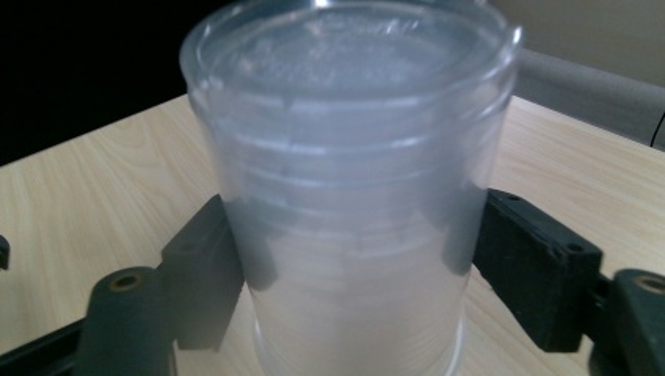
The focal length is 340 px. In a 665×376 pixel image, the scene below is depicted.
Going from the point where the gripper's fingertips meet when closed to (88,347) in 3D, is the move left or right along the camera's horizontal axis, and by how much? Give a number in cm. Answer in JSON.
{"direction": "left", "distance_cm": 4.4}

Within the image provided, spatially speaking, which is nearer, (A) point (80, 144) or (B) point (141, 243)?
(B) point (141, 243)

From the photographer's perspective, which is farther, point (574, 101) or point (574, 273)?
point (574, 101)

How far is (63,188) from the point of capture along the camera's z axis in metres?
0.317

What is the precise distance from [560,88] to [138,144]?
1.725m

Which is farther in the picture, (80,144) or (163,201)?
(80,144)

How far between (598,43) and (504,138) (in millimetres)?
1360

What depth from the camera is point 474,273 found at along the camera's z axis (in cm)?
22.8

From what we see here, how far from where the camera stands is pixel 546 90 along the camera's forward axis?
5.106 ft

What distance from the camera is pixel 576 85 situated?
4.766ft

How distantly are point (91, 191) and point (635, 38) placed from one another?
1.639 meters

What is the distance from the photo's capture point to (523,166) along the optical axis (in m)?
0.300

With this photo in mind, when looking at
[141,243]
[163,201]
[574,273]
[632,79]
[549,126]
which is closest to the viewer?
[574,273]

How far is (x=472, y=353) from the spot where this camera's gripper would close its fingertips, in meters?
0.138

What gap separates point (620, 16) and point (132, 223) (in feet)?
5.256

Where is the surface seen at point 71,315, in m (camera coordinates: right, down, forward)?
(-0.173, 0.085, 0.224)

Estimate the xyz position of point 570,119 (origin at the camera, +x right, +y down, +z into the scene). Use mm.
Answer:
(245, -70, 348)

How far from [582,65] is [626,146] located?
1.385 m

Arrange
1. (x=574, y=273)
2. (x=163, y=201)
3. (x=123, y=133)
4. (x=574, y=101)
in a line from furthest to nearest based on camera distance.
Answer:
(x=574, y=101), (x=123, y=133), (x=163, y=201), (x=574, y=273)

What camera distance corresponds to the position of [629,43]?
1.204 m

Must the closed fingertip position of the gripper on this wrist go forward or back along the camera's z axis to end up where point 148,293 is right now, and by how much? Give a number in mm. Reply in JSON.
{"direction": "back", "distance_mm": 52}

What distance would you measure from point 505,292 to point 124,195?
1.045 ft

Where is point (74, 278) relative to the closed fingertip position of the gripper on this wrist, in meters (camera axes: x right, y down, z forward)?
(-0.196, 0.059, 0.133)

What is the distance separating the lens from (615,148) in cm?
31.3

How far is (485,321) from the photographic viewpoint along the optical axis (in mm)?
204

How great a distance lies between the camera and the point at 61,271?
250mm

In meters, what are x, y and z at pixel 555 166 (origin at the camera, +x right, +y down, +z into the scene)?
(0.197, -0.018, 0.298)
